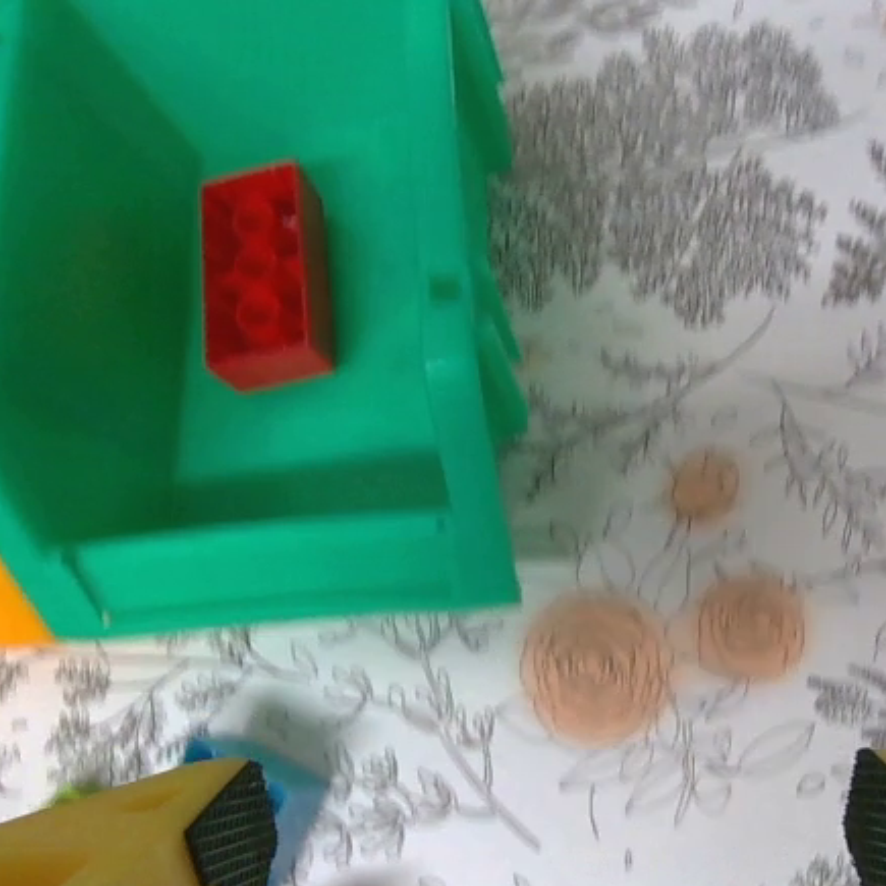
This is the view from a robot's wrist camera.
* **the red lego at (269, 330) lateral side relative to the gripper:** left
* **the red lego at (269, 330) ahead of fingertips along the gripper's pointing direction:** 15.3 cm
